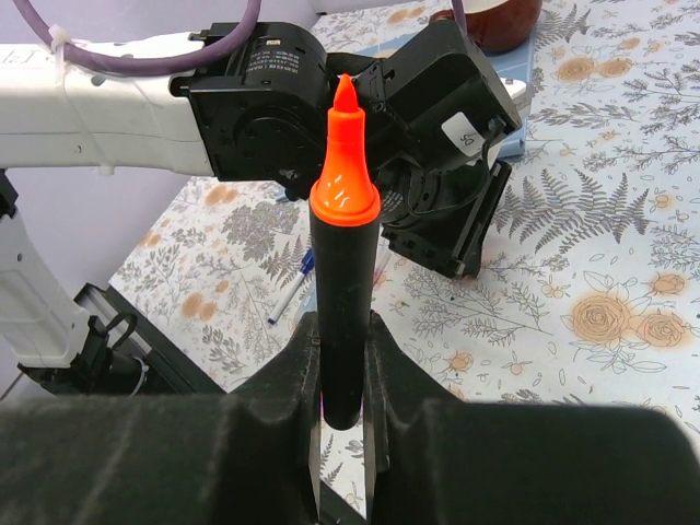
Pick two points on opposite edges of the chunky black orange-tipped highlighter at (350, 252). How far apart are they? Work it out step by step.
True size ≈ 1.4 cm
Endpoints: (314, 252), (375, 252)
Size in pixels = 375 − 314 = 61 px
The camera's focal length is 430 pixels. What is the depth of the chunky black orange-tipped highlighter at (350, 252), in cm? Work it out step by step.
Depth = focal length × true size / size in pixels = 430 × 1.4 / 61 = 9.9 cm
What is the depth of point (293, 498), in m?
0.067
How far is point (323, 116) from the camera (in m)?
0.210
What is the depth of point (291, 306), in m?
0.514
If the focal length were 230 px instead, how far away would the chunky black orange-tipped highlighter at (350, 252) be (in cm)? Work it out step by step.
Depth = focal length × true size / size in pixels = 230 × 1.4 / 61 = 5.3 cm
